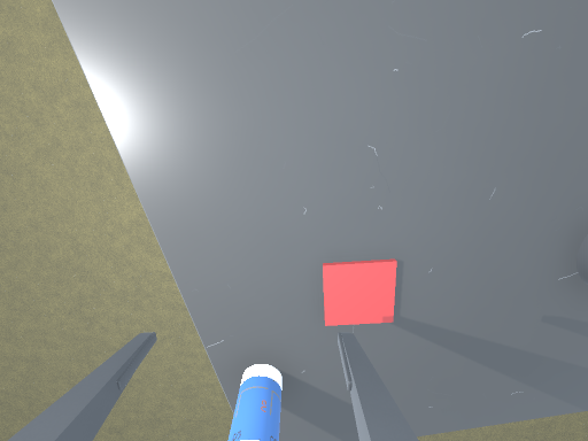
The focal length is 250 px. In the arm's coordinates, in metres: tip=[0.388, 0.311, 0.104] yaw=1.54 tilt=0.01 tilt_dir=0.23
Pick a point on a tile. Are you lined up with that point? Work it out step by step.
Tile: pixel (358, 292)
Going straight down, the gripper lands at: (266, 255)
Error right in the image ≈ 0.090 m
Error up in the image ≈ -0.037 m
Image right, in the arm's axes = (cos(yaw), sin(yaw)) = (cos(1.54), sin(1.54)) = (0.031, 1.000)
Image up, in the arm's axes = (-sin(yaw), cos(yaw)) = (-1.000, 0.031)
Move = error right * image right + error up * image up = 0.090 * (0.031, 1.000) + (-0.037) * (-1.000, 0.031) = (0.040, 0.089) m
New position = tip + move = (0.388, 0.311) + (0.040, 0.089) = (0.428, 0.400) m
Distance to move = sqrt(0.040^2 + 0.089^2) = 0.098 m
Lined up (within 0.02 m)? 0.098 >= 0.02, so no
